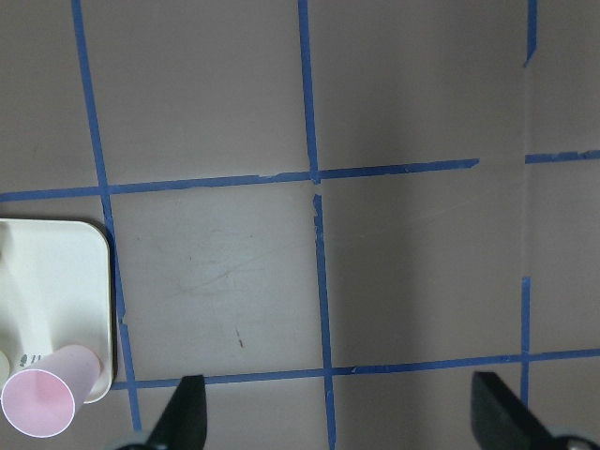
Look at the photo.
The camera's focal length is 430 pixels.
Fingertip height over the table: 348 millimeters.
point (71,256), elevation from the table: 0 millimeters.
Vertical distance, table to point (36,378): 56 millimeters.
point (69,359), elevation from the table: 45 millimeters.
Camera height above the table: 497 millimeters.
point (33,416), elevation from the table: 76 millimeters.
